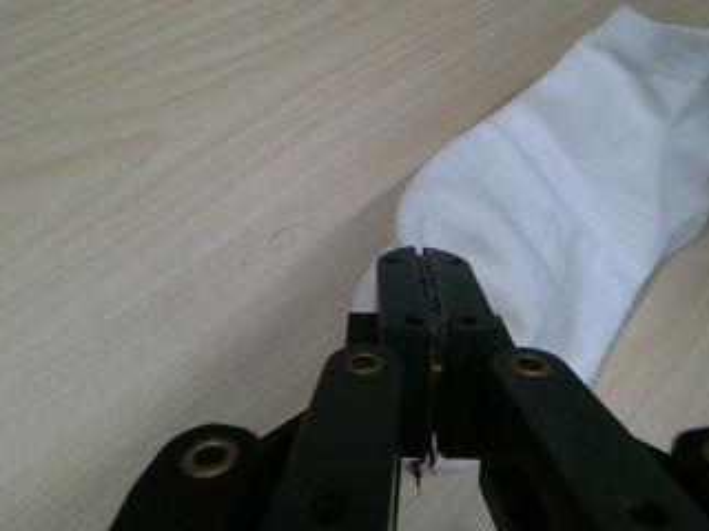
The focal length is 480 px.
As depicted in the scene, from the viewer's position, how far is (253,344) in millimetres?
153

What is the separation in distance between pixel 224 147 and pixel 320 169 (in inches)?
1.44

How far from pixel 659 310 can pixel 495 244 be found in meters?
0.107

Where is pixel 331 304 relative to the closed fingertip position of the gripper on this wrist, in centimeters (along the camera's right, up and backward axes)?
(-2.3, -0.5, -5.0)

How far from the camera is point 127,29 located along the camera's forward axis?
8.00 inches

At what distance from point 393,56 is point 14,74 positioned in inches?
5.98

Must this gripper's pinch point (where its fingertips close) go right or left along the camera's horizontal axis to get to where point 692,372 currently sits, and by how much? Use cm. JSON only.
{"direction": "right", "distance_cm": 11.1}

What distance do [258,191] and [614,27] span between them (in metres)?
0.146

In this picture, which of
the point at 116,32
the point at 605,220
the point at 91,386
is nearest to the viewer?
the point at 91,386

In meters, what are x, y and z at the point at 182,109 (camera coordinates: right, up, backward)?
(-0.066, 0.061, -0.189)

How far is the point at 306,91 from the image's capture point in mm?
204

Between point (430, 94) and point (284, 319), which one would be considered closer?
point (284, 319)

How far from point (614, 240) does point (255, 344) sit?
4.91 inches

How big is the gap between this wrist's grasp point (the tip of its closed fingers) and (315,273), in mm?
61

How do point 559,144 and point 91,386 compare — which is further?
point 559,144

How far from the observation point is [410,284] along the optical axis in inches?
3.54

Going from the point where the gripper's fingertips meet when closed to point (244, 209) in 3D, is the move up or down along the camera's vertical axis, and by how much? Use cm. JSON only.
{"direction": "up", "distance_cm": 2.8}

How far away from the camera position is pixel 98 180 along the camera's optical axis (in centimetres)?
17.0

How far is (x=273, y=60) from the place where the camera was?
21.0cm

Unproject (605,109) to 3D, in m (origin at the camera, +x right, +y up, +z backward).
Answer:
(0.094, 0.059, -0.175)

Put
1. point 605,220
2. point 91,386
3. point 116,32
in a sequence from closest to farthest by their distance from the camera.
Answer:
point 91,386 < point 605,220 < point 116,32

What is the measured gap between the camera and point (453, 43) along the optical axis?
235mm

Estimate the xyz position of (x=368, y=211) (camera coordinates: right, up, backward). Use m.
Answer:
(0.006, 0.020, -0.182)

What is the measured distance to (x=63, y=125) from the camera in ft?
0.582

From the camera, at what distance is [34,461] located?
13.0cm

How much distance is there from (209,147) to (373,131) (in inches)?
2.58

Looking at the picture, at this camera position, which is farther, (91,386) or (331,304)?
(331,304)
